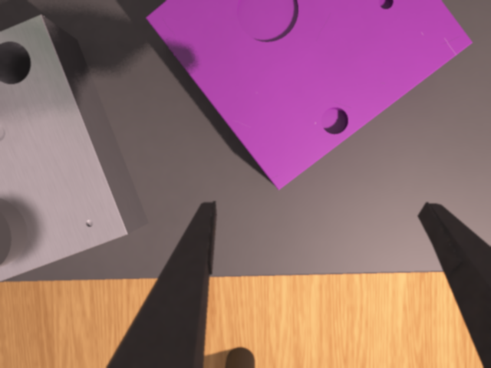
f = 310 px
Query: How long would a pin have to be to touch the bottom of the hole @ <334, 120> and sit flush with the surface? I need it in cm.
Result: 0.7
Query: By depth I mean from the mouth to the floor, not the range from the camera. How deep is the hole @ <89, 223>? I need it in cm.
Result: 0.3
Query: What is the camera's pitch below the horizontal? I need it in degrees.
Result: 86
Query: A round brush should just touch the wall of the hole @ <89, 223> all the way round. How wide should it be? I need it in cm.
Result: 0.5
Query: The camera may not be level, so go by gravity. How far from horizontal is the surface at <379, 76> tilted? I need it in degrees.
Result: 0
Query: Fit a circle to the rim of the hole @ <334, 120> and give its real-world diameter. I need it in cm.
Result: 1.8
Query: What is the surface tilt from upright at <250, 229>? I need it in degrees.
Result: 90
